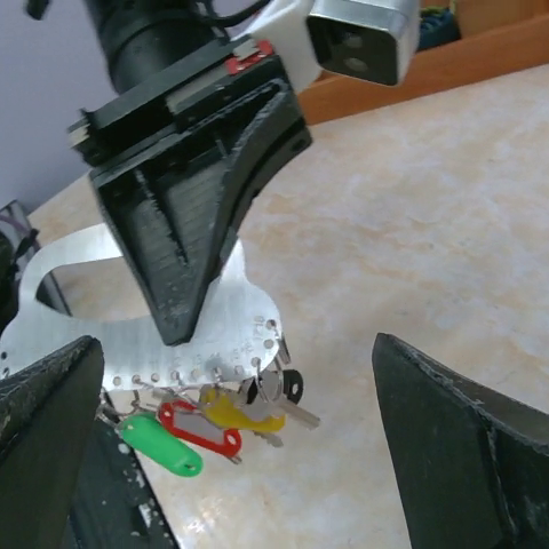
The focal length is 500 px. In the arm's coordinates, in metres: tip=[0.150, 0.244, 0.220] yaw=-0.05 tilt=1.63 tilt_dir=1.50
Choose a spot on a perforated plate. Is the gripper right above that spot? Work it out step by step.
Perforated plate: pixel (239, 323)
Where the gripper would land: (369, 543)
Offset right in the image ≈ -0.017 m
Offset up in the image ≈ 0.048 m
Image right, in the arm's axes = (cos(yaw), sin(yaw)) = (cos(-0.05), sin(-0.05)) = (0.999, -0.050)
Image up, in the arm's axes = (-sin(yaw), cos(yaw)) = (0.050, 0.999)
Move = offset right × image right + offset up × image up = -0.017 × (0.999, -0.050) + 0.048 × (0.050, 0.999) = (-0.015, 0.049) m
Target = tip + move = (0.150, 0.244) + (-0.015, 0.049) = (0.135, 0.293) m
Length of the move = √((-0.015)² + 0.049²) = 0.051 m
Lined up (within 0.02 m)? 0.051 ≥ 0.02, so no
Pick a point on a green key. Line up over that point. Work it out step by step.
Green key: pixel (142, 429)
Where the gripper would land: (369, 543)
Offset right in the image ≈ -0.082 m
Offset up in the image ≈ 0.026 m
Image right, in the arm's axes = (cos(yaw), sin(yaw)) = (cos(-0.05), sin(-0.05)) = (0.999, -0.050)
Image up, in the arm's axes = (-sin(yaw), cos(yaw)) = (0.050, 0.999)
Move = offset right × image right + offset up × image up = -0.082 × (0.999, -0.050) + 0.026 × (0.050, 0.999) = (-0.081, 0.030) m
Target = tip + move = (0.150, 0.244) + (-0.081, 0.030) = (0.069, 0.274) m
Length of the move = √((-0.081)² + 0.030²) = 0.086 m
Lined up already (within 0.02 m)? 0.086 ≥ 0.02, so no
